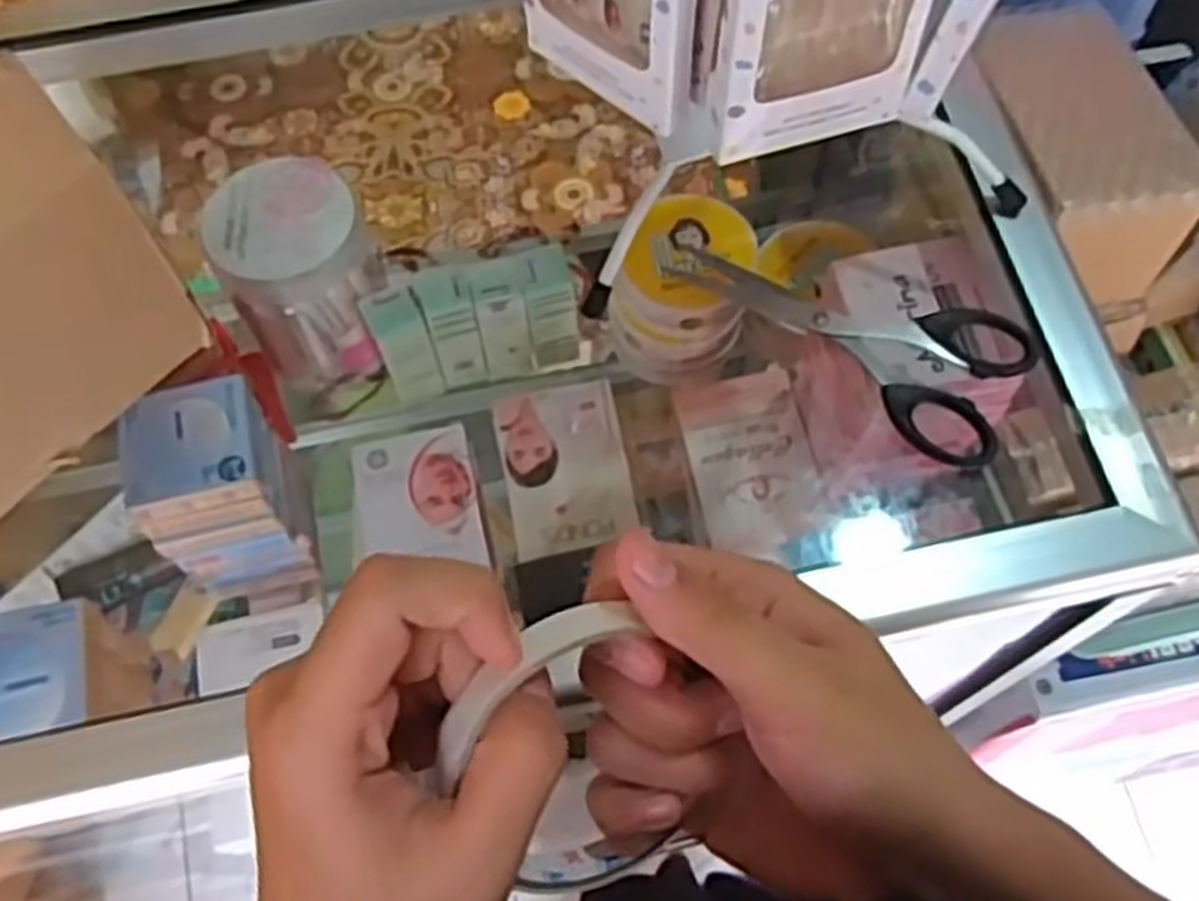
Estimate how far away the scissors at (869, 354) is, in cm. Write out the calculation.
Opposite edges: (664, 268), (978, 410)
Physical span across the line of sight: about 14.6 cm
Span in the image = sqrt((978 - 664)^2 + (410 - 268)^2) = 345 px
Focal length: about 1090 px
Depth = focal length * physical span / span in the image = 1090 * 14.6 / 345 = 46.1 cm
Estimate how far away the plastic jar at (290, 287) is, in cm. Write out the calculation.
Opposite edges: (256, 162), (342, 382)
Physical span across the line of sight: about 14.3 cm
Span in the image = sqrt((342 - 256)^2 + (382 - 162)^2) = 236 px
Depth = focal length * physical span / span in the image = 1090 * 14.3 / 236 = 66.0 cm
